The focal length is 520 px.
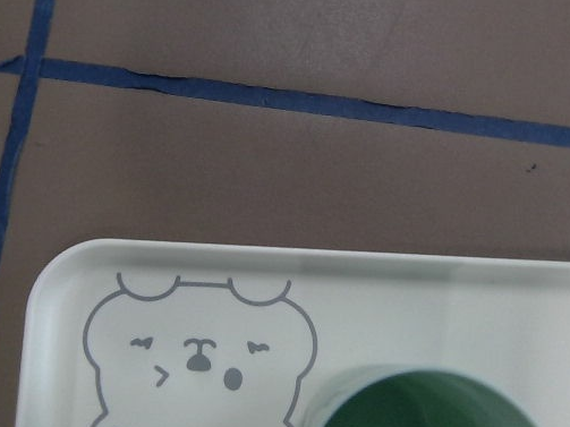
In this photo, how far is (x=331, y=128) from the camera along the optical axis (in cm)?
25.0

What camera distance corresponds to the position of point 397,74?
0.838 ft

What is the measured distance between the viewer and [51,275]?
22.4cm

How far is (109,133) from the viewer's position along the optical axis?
0.799ft

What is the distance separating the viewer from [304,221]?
242 millimetres

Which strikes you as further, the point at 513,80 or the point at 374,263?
the point at 513,80

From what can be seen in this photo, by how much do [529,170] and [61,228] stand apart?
21.9 cm

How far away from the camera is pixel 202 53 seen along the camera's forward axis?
0.825ft

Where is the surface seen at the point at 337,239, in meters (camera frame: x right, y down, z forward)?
(0.024, 0.012, 0.242)

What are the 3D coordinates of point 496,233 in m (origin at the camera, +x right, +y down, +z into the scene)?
(0.098, 0.009, 0.247)

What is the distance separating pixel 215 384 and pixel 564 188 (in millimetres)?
185

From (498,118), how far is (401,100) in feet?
0.153

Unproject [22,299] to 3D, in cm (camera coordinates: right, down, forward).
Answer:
(-11.9, 3.9, 23.0)

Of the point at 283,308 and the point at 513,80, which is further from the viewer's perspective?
the point at 513,80

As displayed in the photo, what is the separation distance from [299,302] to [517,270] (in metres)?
0.099

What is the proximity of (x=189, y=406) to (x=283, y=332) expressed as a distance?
0.052 meters

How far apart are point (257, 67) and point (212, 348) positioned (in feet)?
0.437

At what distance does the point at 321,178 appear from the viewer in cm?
24.6

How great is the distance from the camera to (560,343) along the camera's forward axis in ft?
0.786

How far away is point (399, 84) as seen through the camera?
10.03 inches

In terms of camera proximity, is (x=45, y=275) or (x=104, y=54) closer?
(x=45, y=275)
